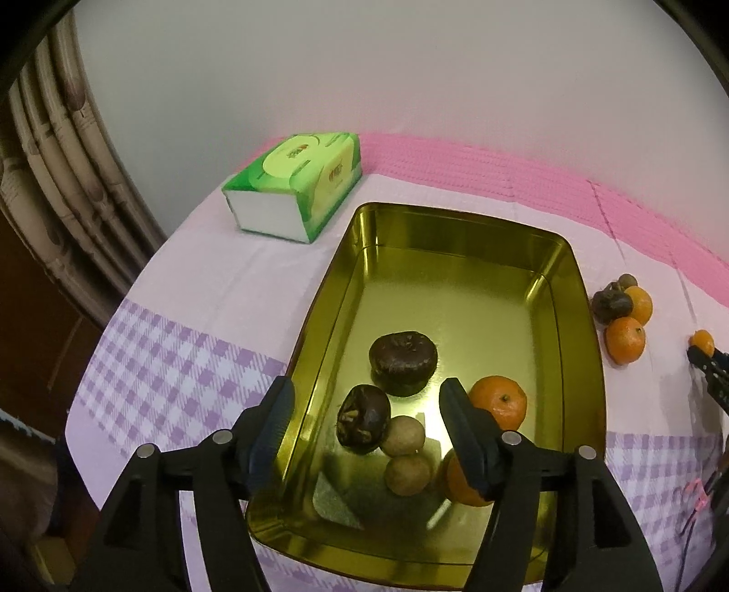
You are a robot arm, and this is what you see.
[request] How far from the camera would you say the green tissue pack is?
[reply] 21.8 cm
[request] From the camera's point of view, which is nearer: the gold tin or the dark brown fruit at [403, 360]?
[reply] the dark brown fruit
[request] How broad is the dark brown fruit at [403, 360]?
[reply] 3.9 cm
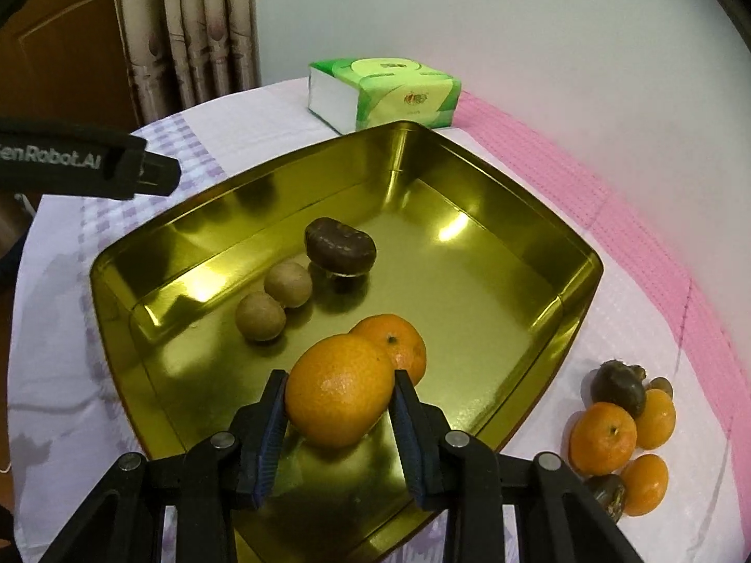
[request] How far from the camera would you say the dark brown fruit at [339, 248] is?
[reply] 15.9 cm
[request] How broad is the orange at [339, 386]?
[reply] 3.9 cm
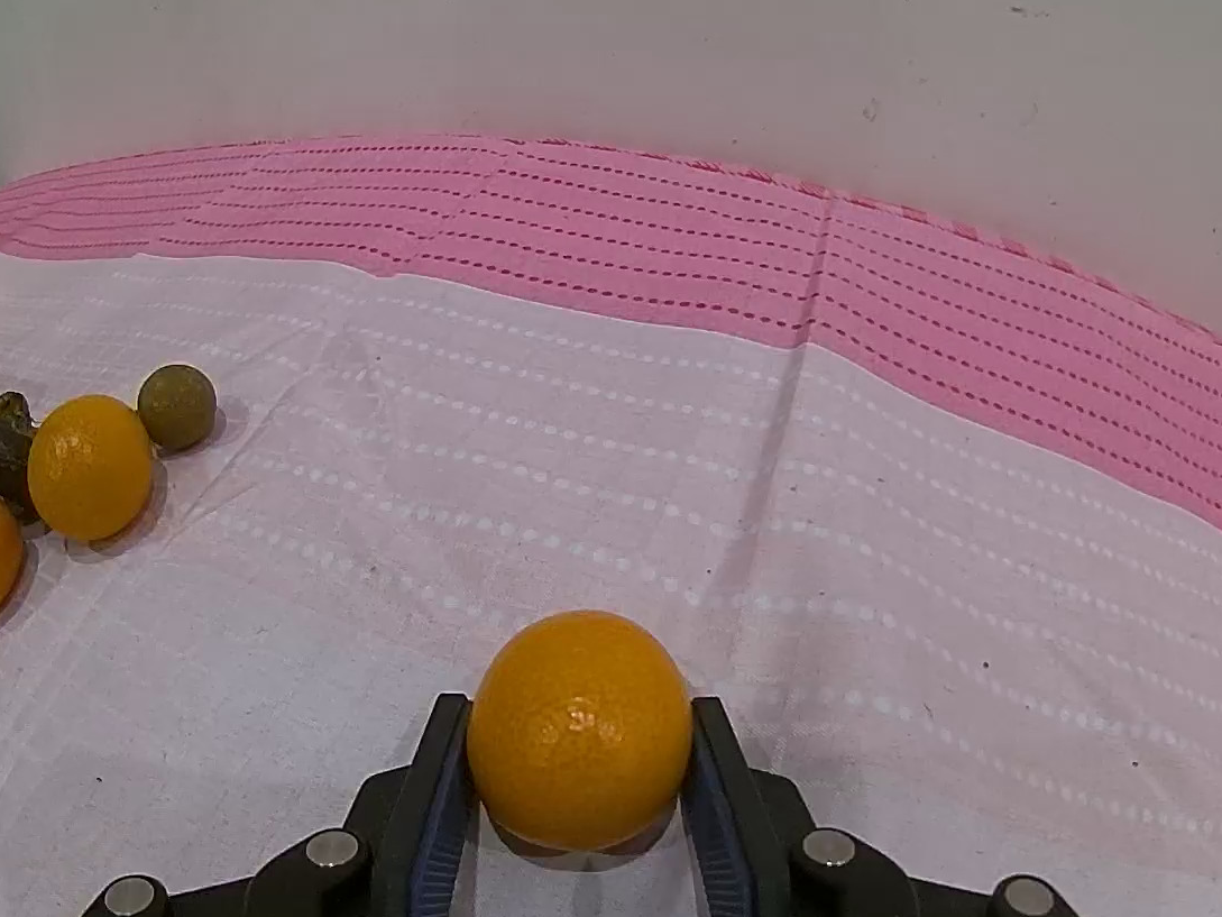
[request] How far from the camera would you say the orange at [582, 715] is?
[reply] 9.7 cm
